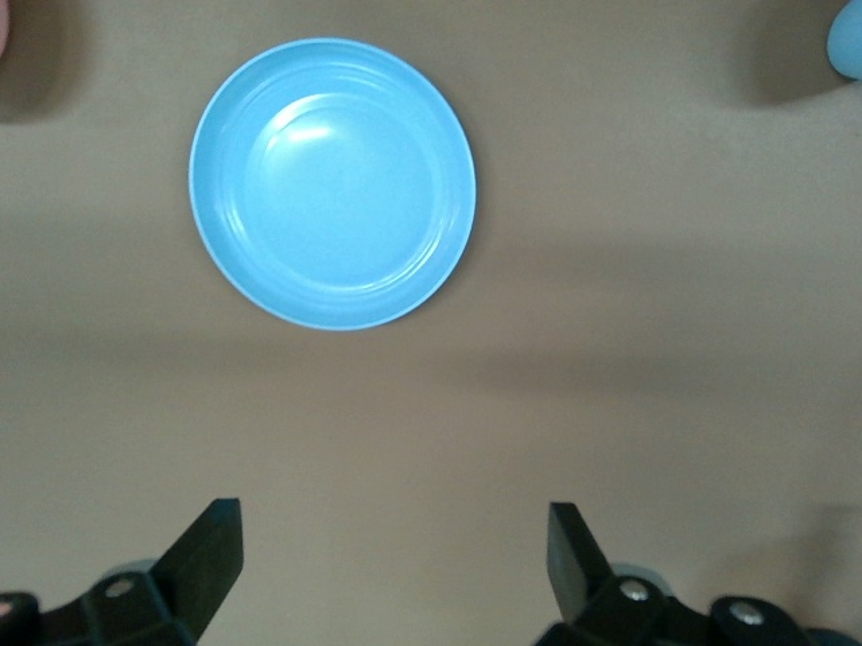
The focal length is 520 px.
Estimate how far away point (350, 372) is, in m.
0.429
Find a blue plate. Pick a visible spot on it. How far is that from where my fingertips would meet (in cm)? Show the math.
Where the fingertips would meet: at (400, 514), depth ≈ 16.4 cm
Blue plate: at (333, 178), depth ≈ 37.7 cm
Ahead = object depth - fingertip depth = 37.7 - 16.4 = 21.3 cm
Right of the fingertips ≈ -6.2 cm
Down from the fingertips ≈ -16.6 cm
Straight-line distance = √(ahead² + right² + down²) = √(21.3² + (-6.2)² + (-16.6)²) = 27.7 cm
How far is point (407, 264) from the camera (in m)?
0.394
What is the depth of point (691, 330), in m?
0.421
